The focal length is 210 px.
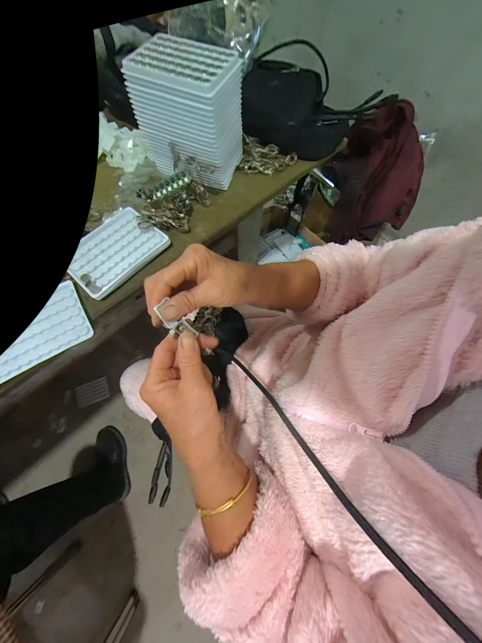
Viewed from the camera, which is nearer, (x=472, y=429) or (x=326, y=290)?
(x=472, y=429)

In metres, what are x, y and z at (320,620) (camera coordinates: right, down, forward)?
(0.057, 0.212, 0.148)

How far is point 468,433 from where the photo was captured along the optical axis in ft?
0.43

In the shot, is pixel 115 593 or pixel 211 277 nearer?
pixel 211 277

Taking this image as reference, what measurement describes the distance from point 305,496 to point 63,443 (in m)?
1.05

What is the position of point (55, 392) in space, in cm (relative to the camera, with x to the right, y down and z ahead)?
(-76.5, 29.3, 86.1)

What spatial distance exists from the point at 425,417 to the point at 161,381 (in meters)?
0.22

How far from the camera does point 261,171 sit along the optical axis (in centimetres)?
37.3

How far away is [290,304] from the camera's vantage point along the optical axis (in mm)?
282

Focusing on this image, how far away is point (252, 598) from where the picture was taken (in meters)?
0.16

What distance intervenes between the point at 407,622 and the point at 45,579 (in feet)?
3.47

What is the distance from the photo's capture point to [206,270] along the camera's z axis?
211 mm

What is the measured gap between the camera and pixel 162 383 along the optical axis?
0.648 feet

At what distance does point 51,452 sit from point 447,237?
128.1 cm

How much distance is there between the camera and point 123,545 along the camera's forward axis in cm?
76.1

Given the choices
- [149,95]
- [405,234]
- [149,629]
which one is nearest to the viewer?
[149,95]

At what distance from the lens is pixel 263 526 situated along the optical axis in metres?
0.18

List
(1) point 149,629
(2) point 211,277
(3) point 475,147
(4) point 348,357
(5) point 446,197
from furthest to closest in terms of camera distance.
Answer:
(5) point 446,197, (3) point 475,147, (1) point 149,629, (4) point 348,357, (2) point 211,277

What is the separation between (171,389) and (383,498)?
175 mm

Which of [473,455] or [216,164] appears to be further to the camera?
[216,164]

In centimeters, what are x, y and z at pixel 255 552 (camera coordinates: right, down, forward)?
(1.2, 18.6, 16.8)

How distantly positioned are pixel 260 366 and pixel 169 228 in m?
0.26

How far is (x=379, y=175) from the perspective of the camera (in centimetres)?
73.1
